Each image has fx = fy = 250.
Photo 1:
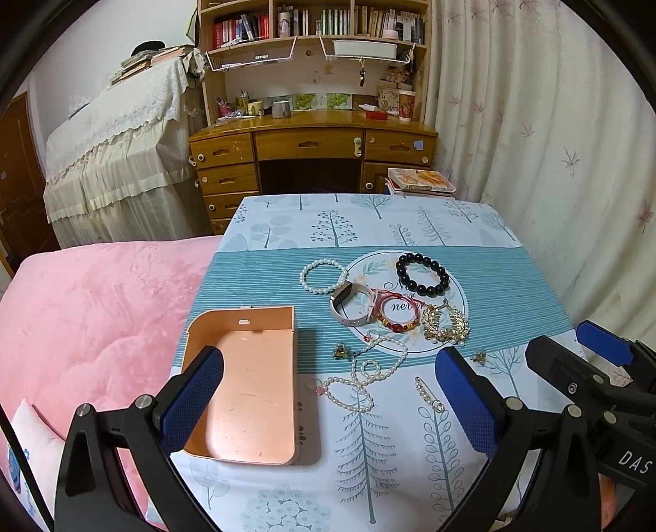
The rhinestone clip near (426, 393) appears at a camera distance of 25.8 cm.
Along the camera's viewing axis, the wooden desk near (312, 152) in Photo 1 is 104.4 cm out.
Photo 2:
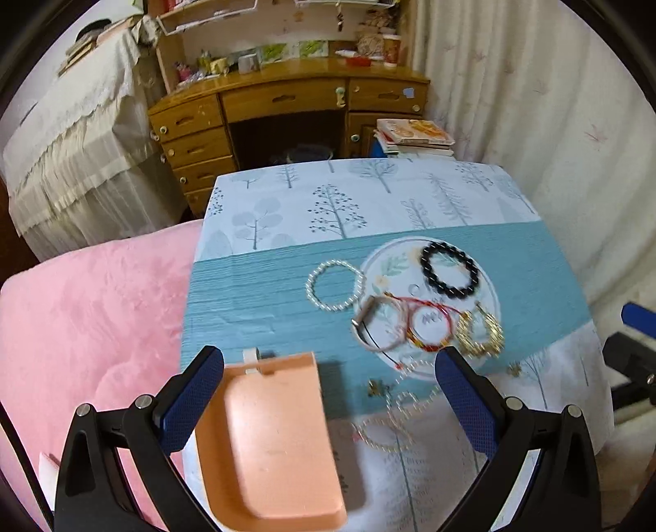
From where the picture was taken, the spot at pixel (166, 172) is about 102.3 cm away.
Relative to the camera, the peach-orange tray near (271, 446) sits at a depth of 21.4 cm.
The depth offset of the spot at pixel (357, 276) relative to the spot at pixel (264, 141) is -75.3 cm.
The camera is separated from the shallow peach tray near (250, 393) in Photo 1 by 26.0 cm.
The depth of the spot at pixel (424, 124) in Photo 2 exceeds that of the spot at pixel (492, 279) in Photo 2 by 47.2 cm.
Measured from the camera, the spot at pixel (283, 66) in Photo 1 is 110.6 cm away.
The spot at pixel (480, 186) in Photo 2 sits 42.7 cm from the camera.
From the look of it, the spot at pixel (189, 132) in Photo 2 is 82.9 cm from the camera.
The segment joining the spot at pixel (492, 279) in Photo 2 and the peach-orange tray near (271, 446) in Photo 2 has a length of 36.2 cm.
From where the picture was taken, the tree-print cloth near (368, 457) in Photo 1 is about 21.0 cm away.
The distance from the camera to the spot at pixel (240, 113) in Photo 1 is 116.8 cm.
